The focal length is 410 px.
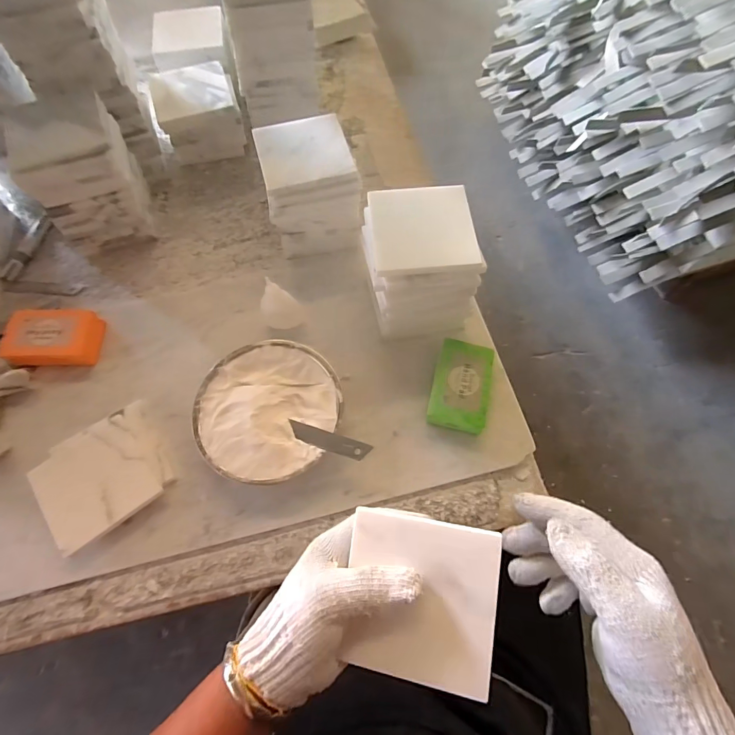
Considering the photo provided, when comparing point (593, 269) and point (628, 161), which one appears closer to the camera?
point (628, 161)

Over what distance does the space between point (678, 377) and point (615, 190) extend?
0.646 m

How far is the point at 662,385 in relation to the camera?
134.0cm

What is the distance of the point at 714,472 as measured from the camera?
4.088 ft

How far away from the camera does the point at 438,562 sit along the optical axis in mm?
273

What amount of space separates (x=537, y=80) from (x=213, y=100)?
138.1 centimetres

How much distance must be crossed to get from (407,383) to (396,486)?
0.377ft

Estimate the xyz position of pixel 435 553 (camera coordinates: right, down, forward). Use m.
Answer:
(0.046, 0.125, 0.275)

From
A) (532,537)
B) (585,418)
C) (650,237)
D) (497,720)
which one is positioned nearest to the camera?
(532,537)

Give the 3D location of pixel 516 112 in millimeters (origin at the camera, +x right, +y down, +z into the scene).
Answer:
(584, -997, 1596)

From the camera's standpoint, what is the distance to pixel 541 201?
4.984 ft

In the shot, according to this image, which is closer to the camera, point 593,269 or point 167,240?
point 167,240

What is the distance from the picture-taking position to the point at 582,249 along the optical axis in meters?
1.407

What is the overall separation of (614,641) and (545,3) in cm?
175.6

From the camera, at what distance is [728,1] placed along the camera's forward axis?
3.064ft

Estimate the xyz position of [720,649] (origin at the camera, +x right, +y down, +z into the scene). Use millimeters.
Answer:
(1062, 849, 1225)

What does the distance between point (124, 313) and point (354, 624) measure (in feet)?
1.493

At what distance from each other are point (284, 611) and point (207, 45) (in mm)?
719

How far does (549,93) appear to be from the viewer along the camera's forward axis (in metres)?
1.410

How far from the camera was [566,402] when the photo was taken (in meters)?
1.368

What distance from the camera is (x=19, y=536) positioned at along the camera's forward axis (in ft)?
1.346

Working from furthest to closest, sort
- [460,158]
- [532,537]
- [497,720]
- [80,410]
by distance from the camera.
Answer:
1. [460,158]
2. [80,410]
3. [497,720]
4. [532,537]

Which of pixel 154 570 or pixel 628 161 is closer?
pixel 154 570
